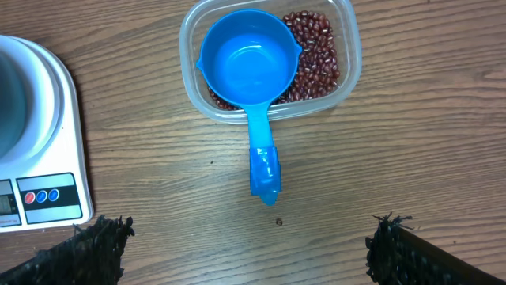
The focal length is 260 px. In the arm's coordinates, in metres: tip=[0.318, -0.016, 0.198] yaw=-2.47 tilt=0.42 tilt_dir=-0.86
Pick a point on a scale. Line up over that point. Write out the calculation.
Scale: at (44, 191)
Going straight down, the gripper lands at: (253, 180)
Offset right in the image ≈ -0.239 m
Offset up in the image ≈ -0.026 m
Image right, in the arm's axes = (cos(yaw), sin(yaw)) = (cos(-2.47), sin(-2.47)) = (-0.783, -0.622)
Image up, in the arm's axes = (-sin(yaw), cos(yaw)) = (0.622, -0.783)
Move = offset right × image right + offset up × image up = -0.239 × (-0.783, -0.622) + (-0.026) × (0.622, -0.783) = (0.171, 0.169) m
New position = tip + move = (0.318, -0.016) + (0.171, 0.169) = (0.489, 0.153) m
Distance to move = √(0.171² + 0.169²) = 0.240 m
Lined up before the move (within 0.02 m)? 0.240 ≥ 0.02, so no
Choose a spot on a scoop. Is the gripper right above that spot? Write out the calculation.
Scoop: at (250, 50)
Going straight down, the gripper lands at: (253, 180)
Offset right in the image ≈ -0.005 m
Offset up in the image ≈ 0.128 m
Image right, in the arm's axes = (cos(yaw), sin(yaw)) = (cos(-2.47), sin(-2.47)) = (-0.783, -0.622)
Image up, in the arm's axes = (-sin(yaw), cos(yaw)) = (0.622, -0.783)
Move = offset right × image right + offset up × image up = -0.005 × (-0.783, -0.622) + 0.128 × (0.622, -0.783) = (0.084, -0.097) m
New position = tip + move = (0.318, -0.016) + (0.084, -0.097) = (0.402, -0.113) m
Distance to move = √(0.084² + (-0.097)²) = 0.128 m
Lined up (within 0.02 m)? 0.128 ≥ 0.02, so no
